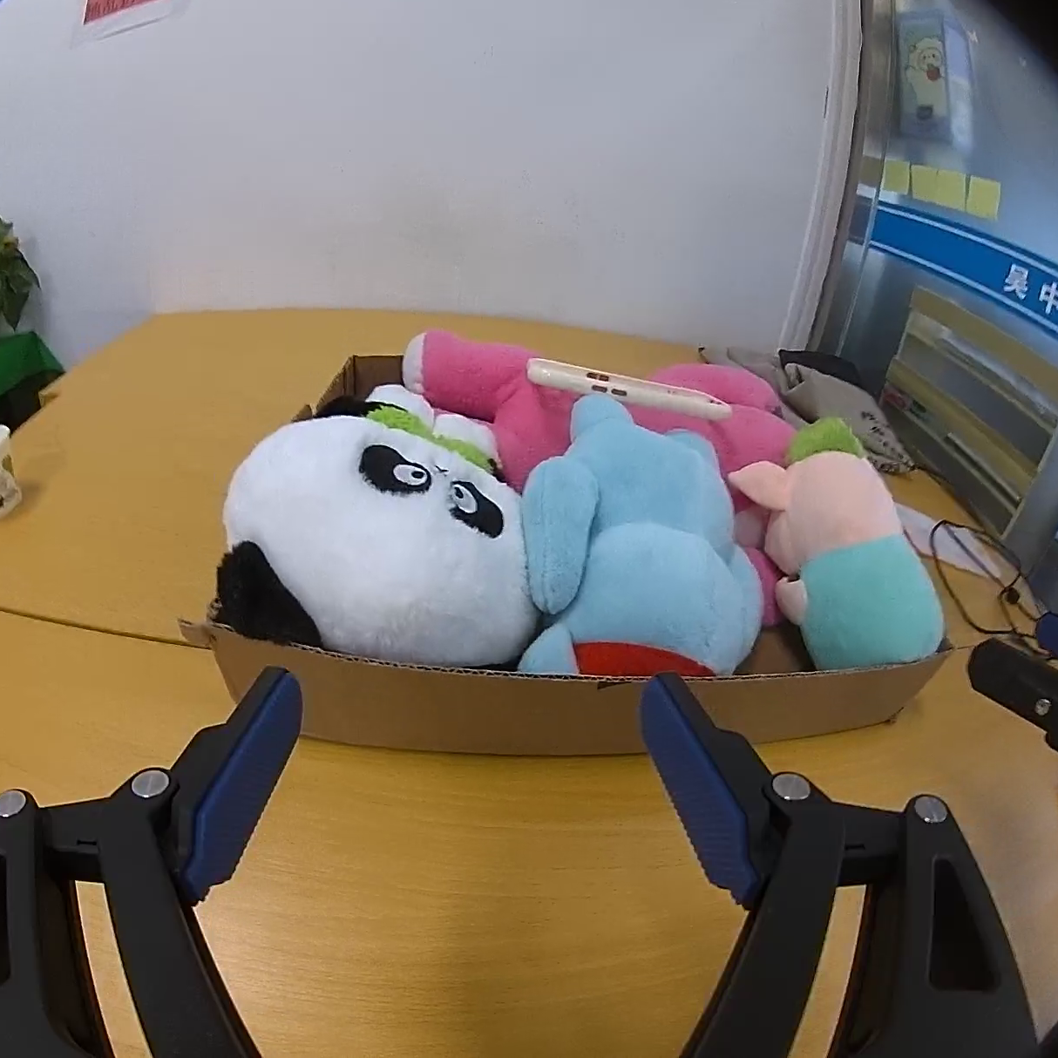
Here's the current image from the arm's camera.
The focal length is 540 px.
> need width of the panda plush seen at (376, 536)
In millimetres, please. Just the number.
137
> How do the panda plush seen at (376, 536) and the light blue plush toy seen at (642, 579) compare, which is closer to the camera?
panda plush
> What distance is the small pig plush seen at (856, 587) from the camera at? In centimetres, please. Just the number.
25.3
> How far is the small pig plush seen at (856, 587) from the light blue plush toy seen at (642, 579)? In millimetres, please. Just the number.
146
